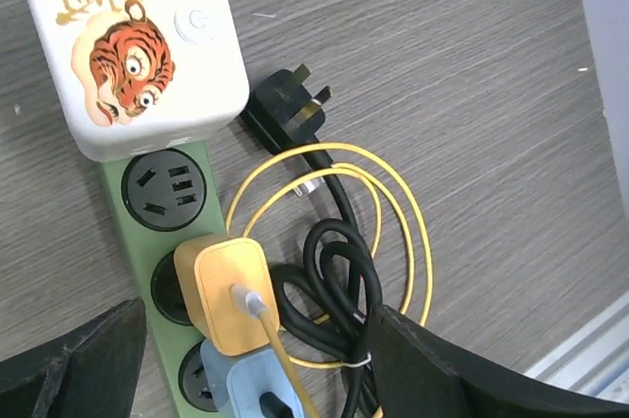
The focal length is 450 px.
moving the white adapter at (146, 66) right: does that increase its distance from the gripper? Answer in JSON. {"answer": false}
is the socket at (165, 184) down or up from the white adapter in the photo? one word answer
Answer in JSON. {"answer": "down"}
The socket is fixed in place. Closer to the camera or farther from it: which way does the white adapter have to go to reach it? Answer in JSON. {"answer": "farther"}
